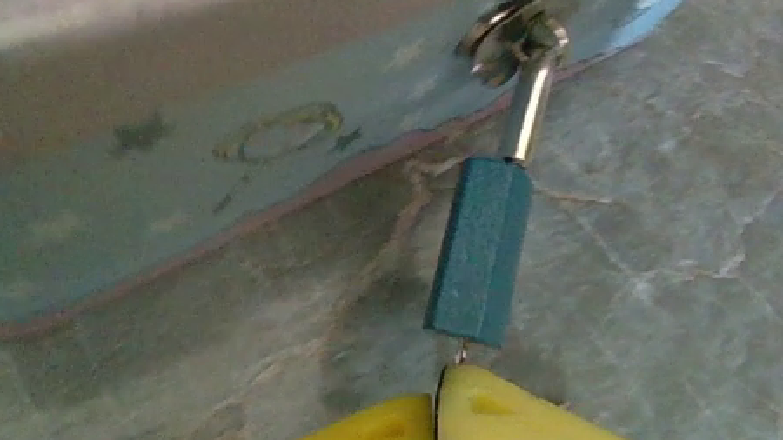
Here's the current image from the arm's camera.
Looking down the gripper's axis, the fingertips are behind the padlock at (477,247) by 9 millimeters.
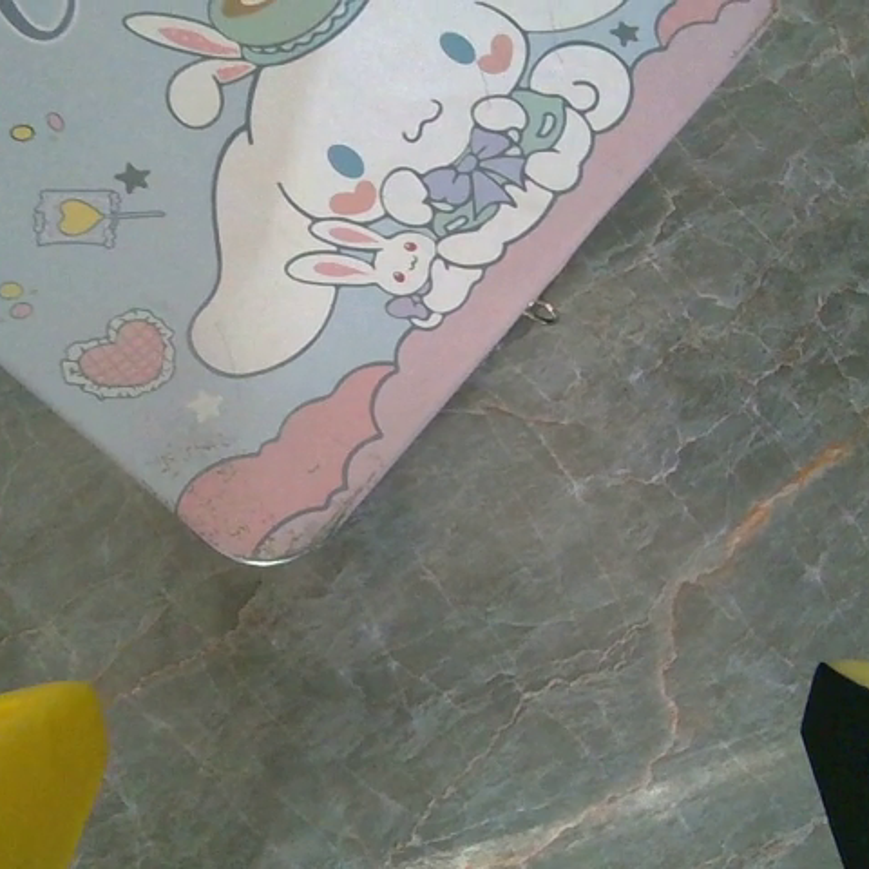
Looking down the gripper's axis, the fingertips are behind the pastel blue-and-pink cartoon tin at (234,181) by 75 millimeters.
